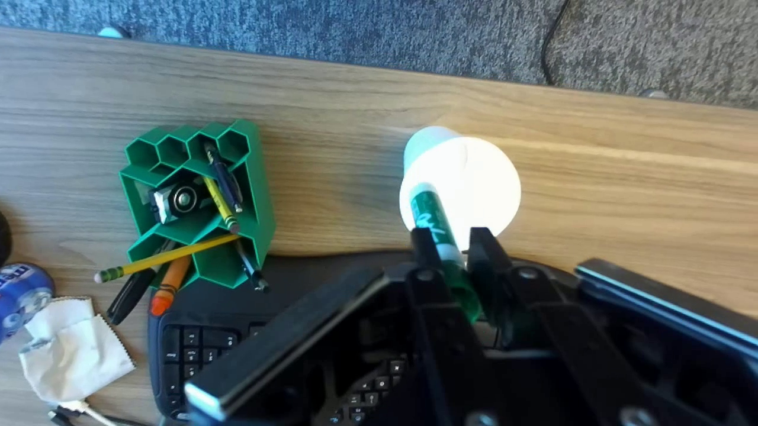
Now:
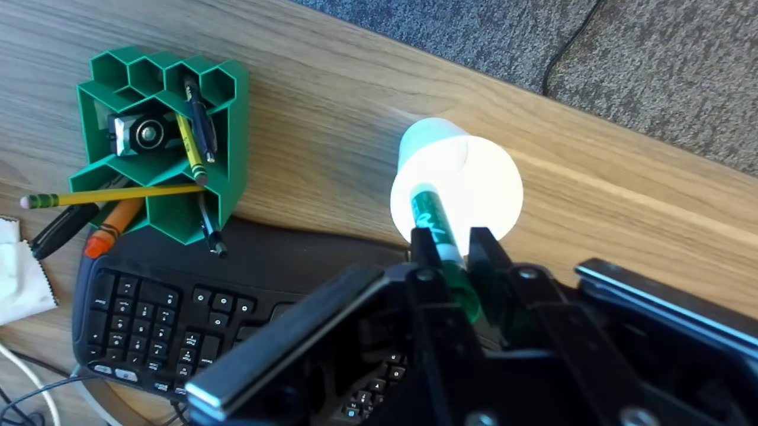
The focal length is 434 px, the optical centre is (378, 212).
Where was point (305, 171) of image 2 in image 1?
[324, 201]
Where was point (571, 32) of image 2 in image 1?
[558, 7]
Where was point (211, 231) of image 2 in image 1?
[252, 271]
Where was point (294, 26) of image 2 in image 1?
[287, 77]
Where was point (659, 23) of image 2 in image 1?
out of view
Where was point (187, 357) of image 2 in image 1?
hidden
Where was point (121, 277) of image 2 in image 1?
[184, 329]
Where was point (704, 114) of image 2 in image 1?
[716, 53]
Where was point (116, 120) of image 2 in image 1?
[155, 194]
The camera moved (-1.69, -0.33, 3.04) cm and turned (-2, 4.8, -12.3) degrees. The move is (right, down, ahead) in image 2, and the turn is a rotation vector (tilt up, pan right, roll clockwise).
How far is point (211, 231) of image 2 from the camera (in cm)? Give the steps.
In image 1: (252, 271)
Lens distortion: small
With the camera's turn undone = (252, 271) rotated by (2, -4.8, 12.3) degrees = (204, 224)
Parallax in x = 204 - 211 = -7 px, too small to triangulate
Estimated depth ≈ 30.8 cm
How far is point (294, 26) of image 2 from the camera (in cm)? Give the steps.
In image 1: (287, 77)
Lens distortion: small
With the camera's turn undone = (287, 77) rotated by (2, -4.8, 12.3) degrees = (281, 37)
Parallax in x = 281 - 294 = -13 px
Pixels from centre = 281 - 378 = -97 px
Depth = (focal length · move right - pixels from centre · move ahead) / parallax = (434 · (-1.69) - (-97) · 3.04) / (-13) = (-733.46 - (-294.88)) / (-13) = -438.58 / (-13) = 33.7 cm
